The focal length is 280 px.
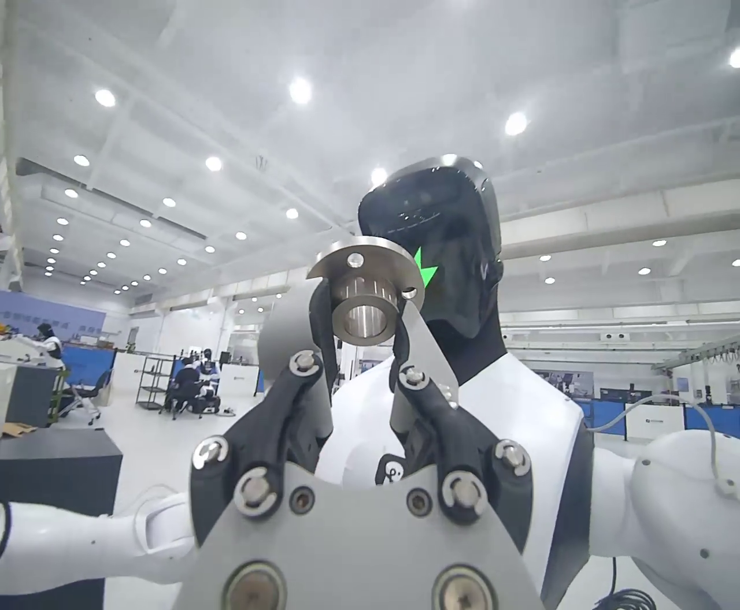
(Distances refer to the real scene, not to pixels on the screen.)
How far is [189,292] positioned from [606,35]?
321.89 inches

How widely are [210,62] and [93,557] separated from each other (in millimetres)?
3879

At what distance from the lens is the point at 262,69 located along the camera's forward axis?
2.709 metres

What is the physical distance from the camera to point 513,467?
6.9 cm

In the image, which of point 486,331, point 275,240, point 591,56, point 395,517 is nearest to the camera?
point 395,517

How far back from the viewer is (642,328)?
5.079m

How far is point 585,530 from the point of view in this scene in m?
0.209

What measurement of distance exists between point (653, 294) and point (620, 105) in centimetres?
408.8

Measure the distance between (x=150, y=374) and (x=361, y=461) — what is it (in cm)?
641.8

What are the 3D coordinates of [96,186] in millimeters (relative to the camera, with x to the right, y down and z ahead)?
(-4547, -2101, 4449)

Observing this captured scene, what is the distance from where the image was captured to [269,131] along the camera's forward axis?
340.8cm

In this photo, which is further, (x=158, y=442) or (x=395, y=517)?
(x=158, y=442)

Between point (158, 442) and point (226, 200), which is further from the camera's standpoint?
point (226, 200)

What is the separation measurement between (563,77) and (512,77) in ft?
1.601

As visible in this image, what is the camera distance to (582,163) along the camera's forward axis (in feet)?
10.806

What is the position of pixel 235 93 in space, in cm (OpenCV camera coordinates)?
(-139.0, -240.5, 295.3)

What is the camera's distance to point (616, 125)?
277.4 centimetres

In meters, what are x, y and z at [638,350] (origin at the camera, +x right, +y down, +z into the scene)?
(5.591, 0.847, 5.206)

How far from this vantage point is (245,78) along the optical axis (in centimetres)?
280.7

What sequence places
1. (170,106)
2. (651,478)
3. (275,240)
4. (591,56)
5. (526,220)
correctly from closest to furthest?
(651,478) → (591,56) → (170,106) → (526,220) → (275,240)

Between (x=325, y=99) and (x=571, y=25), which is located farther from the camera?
(x=325, y=99)

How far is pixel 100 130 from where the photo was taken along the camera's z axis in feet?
11.205

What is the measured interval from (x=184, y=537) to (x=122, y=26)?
4144mm
